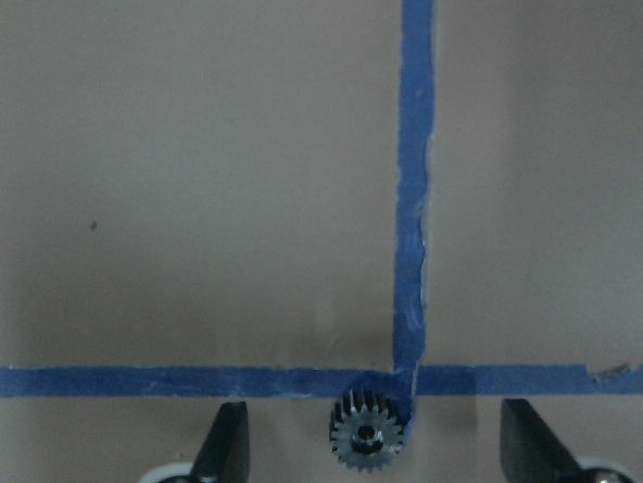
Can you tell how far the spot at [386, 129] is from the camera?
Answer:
14.0 cm
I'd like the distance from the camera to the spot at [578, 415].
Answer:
15.5 cm
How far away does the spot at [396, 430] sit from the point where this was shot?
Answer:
15.1 cm
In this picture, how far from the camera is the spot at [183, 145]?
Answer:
14.2 cm
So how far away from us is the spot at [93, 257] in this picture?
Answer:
14.9 cm
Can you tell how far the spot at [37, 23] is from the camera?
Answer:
13.7 cm
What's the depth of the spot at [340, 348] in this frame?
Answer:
15.3 cm
